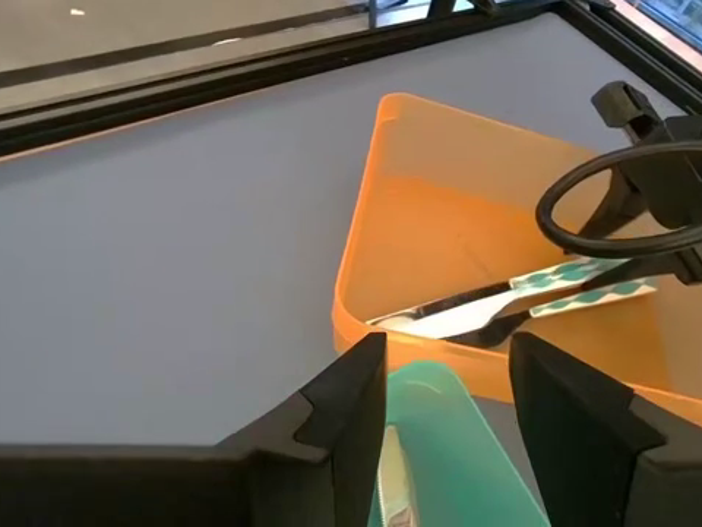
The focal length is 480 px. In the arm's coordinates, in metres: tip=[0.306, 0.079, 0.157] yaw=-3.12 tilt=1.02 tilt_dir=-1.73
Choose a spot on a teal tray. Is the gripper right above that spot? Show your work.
Teal tray: pixel (473, 492)
Spot straight below the gripper: (330, 497)
Error right in the picture: about 0.062 m
Error up in the picture: about -0.001 m
Picture right, in the arm's axes = (cos(yaw), sin(yaw)) = (cos(-3.12), sin(-3.12)) = (-1.000, -0.022)
Picture up, in the arm's axes = (-sin(yaw), cos(yaw)) = (0.022, -1.000)
Move = error right * picture right + error up * picture up = 0.062 * (-1.000, -0.022) + (-0.001) * (0.022, -1.000) = (-0.062, 0.000) m
Target = tip + move = (0.306, 0.079) + (-0.062, 0.000) = (0.244, 0.079) m
Distance to move = sqrt((-0.062)^2 + 0.000^2) = 0.062 m
Lined up (within 0.02 m)? 0.062 >= 0.02, so no
